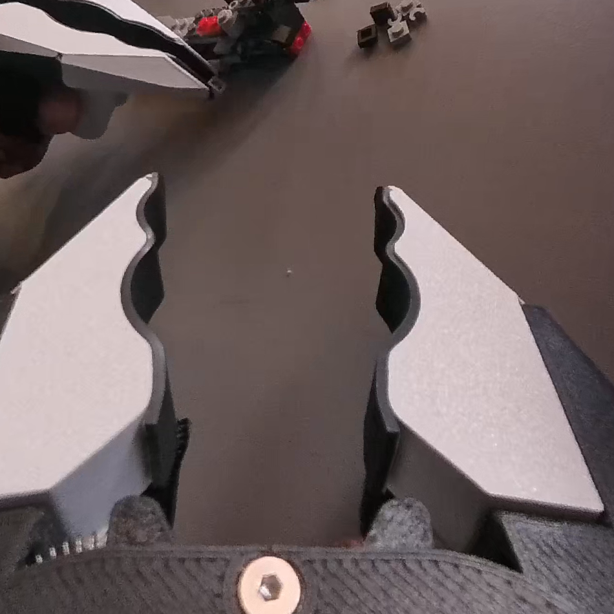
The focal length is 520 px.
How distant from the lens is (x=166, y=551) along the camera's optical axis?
57 mm

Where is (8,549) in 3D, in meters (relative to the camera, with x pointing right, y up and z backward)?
(-0.033, -0.025, -0.059)

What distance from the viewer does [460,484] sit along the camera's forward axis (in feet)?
0.230

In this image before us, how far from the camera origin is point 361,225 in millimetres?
183

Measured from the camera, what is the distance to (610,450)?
2.97 inches

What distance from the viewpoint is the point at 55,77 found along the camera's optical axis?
204 mm

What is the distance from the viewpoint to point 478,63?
0.180 m

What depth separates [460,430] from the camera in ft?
0.248

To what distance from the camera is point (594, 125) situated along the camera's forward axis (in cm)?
15.4

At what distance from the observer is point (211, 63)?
0.248 m
